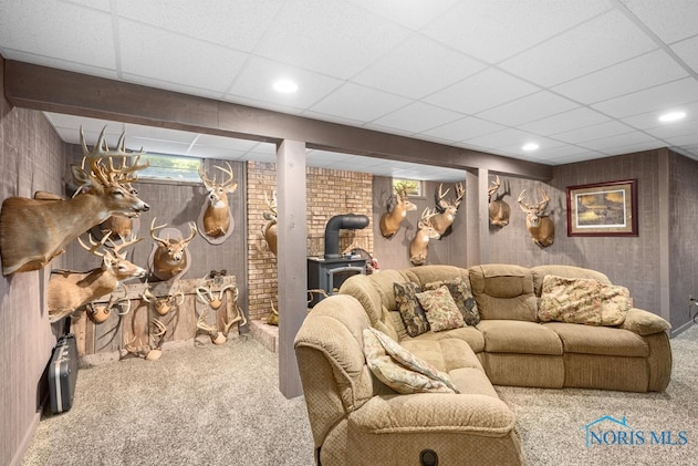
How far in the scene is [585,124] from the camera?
3.49 m

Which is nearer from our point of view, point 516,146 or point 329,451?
point 329,451

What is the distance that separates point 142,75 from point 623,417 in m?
4.31

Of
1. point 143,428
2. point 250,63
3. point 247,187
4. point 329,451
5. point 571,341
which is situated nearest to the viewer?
point 329,451

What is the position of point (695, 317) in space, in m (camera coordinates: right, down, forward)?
(5.26, 1.28, 5.20)

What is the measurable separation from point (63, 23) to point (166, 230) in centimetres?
307

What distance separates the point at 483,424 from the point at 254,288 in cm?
393

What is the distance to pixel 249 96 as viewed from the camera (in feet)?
8.82

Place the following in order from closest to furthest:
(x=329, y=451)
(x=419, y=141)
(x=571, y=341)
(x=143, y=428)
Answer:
(x=329, y=451) < (x=143, y=428) < (x=571, y=341) < (x=419, y=141)

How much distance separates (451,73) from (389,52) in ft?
1.79

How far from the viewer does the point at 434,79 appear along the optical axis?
2421 mm

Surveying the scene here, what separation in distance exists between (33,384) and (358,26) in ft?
11.4

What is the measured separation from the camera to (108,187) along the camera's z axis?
8.68 feet

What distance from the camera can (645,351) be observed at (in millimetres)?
3000

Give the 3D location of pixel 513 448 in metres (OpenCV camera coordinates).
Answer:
(0.73, 0.96, 1.52)

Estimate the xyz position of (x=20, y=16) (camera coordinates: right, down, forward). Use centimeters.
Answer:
(-161, -106, 166)

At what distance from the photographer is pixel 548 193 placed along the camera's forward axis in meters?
5.77

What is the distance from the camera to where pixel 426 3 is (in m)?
1.60

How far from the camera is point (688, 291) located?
501 cm

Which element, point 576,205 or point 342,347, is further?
point 576,205

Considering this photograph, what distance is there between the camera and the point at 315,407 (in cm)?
168

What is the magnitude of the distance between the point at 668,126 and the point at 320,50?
3.85m

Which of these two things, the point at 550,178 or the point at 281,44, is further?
the point at 550,178
